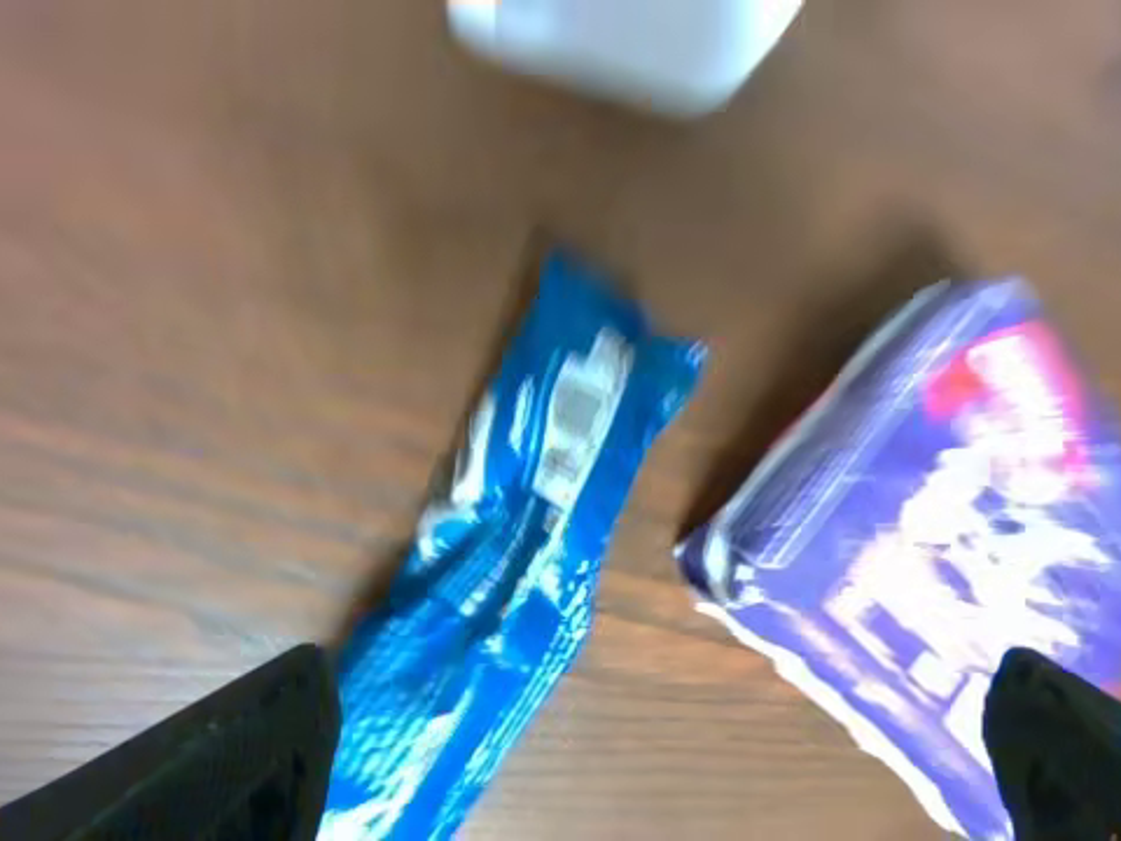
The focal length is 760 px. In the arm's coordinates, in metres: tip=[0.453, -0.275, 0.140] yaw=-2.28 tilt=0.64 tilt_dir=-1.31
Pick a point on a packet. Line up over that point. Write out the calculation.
Packet: at (526, 538)
Where the gripper would land: (485, 573)
Offset right in the picture ≈ 0.010 m
Offset up in the picture ≈ 0.008 m
Picture right, in the arm's axes = (cos(yaw), sin(yaw)) = (cos(-2.28), sin(-2.28)) = (-0.651, -0.759)
Picture up, in the arm's axes = (-sin(yaw), cos(yaw)) = (0.759, -0.651)
Move = offset right × picture right + offset up × picture up = 0.010 × (-0.651, -0.759) + 0.008 × (0.759, -0.651) = (0.000, -0.013) m
New position = tip + move = (0.453, -0.275) + (0.000, -0.013) = (0.453, -0.288) m
Length of the move = √(0.000² + (-0.013)²) = 0.013 m
Lined up already (within 0.02 m)? 0.013 < 0.02, so yes
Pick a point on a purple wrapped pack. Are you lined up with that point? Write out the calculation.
Purple wrapped pack: at (958, 538)
Where the gripper would land: (485, 573)
Offset right in the picture ≈ 0.127 m
Offset up in the picture ≈ 0.009 m
Picture right, in the arm's axes = (cos(yaw), sin(yaw)) = (cos(-2.28), sin(-2.28)) = (-0.651, -0.759)
Picture up, in the arm's axes = (-sin(yaw), cos(yaw)) = (0.759, -0.651)
Move = offset right × picture right + offset up × picture up = 0.127 × (-0.651, -0.759) + 0.009 × (0.759, -0.651) = (-0.076, -0.102) m
New position = tip + move = (0.453, -0.275) + (-0.076, -0.102) = (0.377, -0.377) m
Length of the move = √((-0.076)² + (-0.102)²) = 0.127 m
Lined up (within 0.02 m)? 0.127 ≥ 0.02, so no
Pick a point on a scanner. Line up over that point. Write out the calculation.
Scanner: at (631, 36)
Where the gripper would land: (485, 573)
Offset right in the picture ≈ 0.032 m
Offset up in the picture ≈ 0.145 m
Picture right, in the arm's axes = (cos(yaw), sin(yaw)) = (cos(-2.28), sin(-2.28)) = (-0.651, -0.759)
Picture up, in the arm's axes = (-sin(yaw), cos(yaw)) = (0.759, -0.651)
Move = offset right × picture right + offset up × picture up = 0.032 × (-0.651, -0.759) + 0.145 × (0.759, -0.651) = (0.089, -0.119) m
New position = tip + move = (0.453, -0.275) + (0.089, -0.119) = (0.542, -0.394) m
Length of the move = √(0.089² + (-0.119)²) = 0.149 m
Lined up already (within 0.02 m)? 0.149 ≥ 0.02, so no
